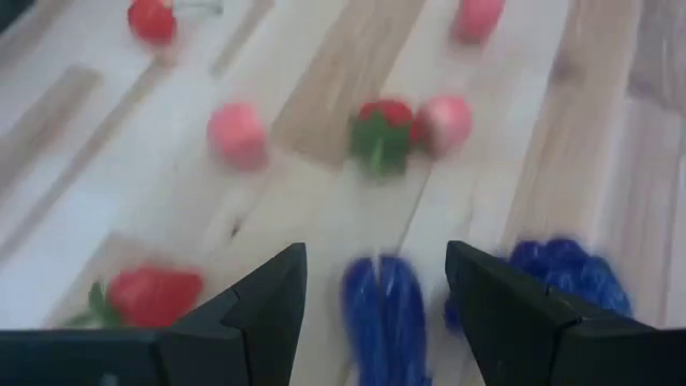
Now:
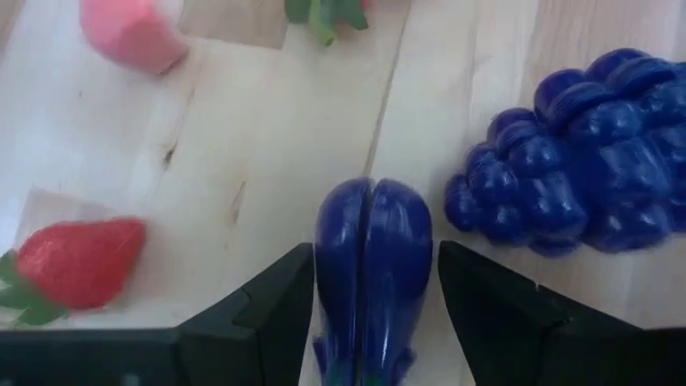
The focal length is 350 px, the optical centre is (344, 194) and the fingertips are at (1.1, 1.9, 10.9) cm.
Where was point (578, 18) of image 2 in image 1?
[542, 198]
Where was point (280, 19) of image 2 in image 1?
[342, 150]
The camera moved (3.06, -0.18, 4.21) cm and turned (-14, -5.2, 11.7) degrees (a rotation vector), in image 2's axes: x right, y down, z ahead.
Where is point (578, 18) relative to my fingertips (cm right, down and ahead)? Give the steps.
In image 1: (542, 198)
Lens distortion: small
With the camera's turn undone = (542, 198) rotated by (14, 5.2, -11.7) degrees = (583, 60)
Disparity in y = 60 - 18 = 42 px
Pixels from centre = 60 - 194 = -134 px
Depth = (focal length * move down - pixels from centre * move ahead) / disparity = (350 * (-0.18) - (-134) * 4.21) / 42 = (-63 - (-564.14)) / 42 = 501.14 / 42 = 11.9 cm
Right of the camera: about 8.1 cm
Down from the camera: about -6.1 cm
Offset = (right, down, depth) - fingertips = (8.1, -6.1, 11.9) - (1.1, 1.9, 10.9) = (7.0, -8.0, 1.0) cm
Is that point where the fingertips would close? no
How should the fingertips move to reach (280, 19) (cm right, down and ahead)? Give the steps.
In image 1: (342, 150)
Lens distortion: small
With the camera's turn undone = (342, 150) rotated by (14, 5.2, -11.7) degrees = (356, 57)
Disparity in x = 356 - 280 = 76 px
Pixels from centre = 356 - 344 = 12 px
Depth = (focal length * move right - pixels from centre * move ahead) / disparity = (350 * 3.06 - 12 * 4.21) / 76 = (1071 - 50.52) / 76 = 1020.48 / 76 = 13.4 cm
Right of the camera = (x - centre x) * depth / focal length = (280 - 344) * 13.4 / 350 = -2.5 cm
Down from the camera = (y - centre y) * depth / focal length = (19 - 194) * 13.4 / 350 = -6.7 cm
Offset = (right, down, depth) - fingertips = (-2.5, -6.7, 13.4) - (1.1, 1.9, 10.9) = (-3.6, -8.6, 2.5) cm
Is that point where the fingertips would close? no
